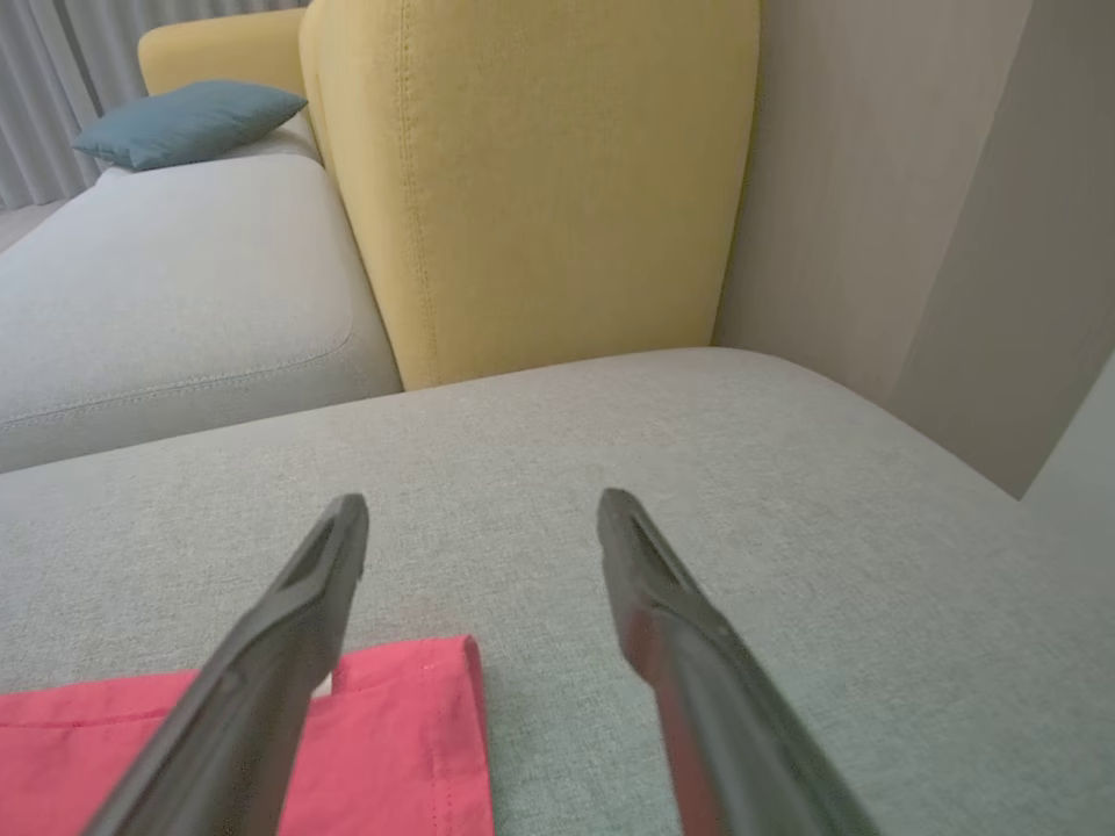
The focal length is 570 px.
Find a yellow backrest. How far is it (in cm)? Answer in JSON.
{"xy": [533, 123], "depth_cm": 39.9}
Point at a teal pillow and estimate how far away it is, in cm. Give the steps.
Pixel: (177, 129)
Endpoints: (88, 155), (292, 94)
Size in the image = √((292 - 88)² + (155 - 94)²) = 213 px
Physical size ≈ 54.5 cm
Depth = focal length · physical size / size in the image = 570 · 54.5 / 213 = 145.8 cm
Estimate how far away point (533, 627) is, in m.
0.224
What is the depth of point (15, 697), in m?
0.207
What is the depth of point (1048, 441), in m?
0.493
